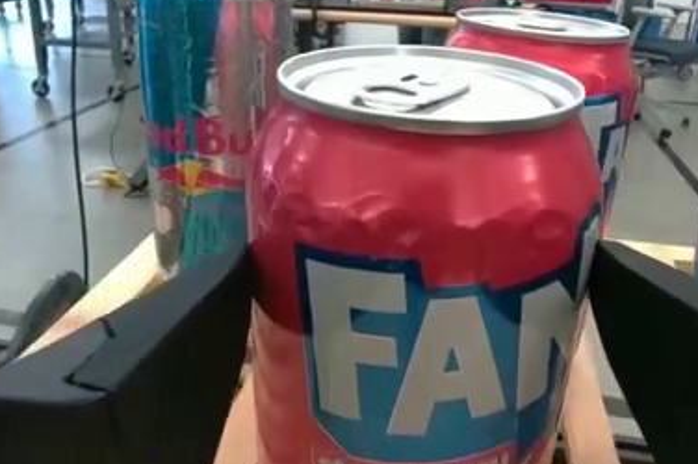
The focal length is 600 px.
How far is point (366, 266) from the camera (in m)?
0.082
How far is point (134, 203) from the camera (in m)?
2.632
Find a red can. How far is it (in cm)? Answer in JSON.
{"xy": [424, 177], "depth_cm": 8.1}
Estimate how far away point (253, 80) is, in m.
0.200
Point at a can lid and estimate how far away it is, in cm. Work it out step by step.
Position in the image: (411, 90)
Edge pixels: (278, 80), (584, 99)
Size in the image = sqrt((584 - 278)^2 + (99 - 80)^2) = 307 px
Actual size ≈ 4.7 cm
Depth = focal length * actual size / size in the image = 600 * 4.7 / 307 = 9.2 cm
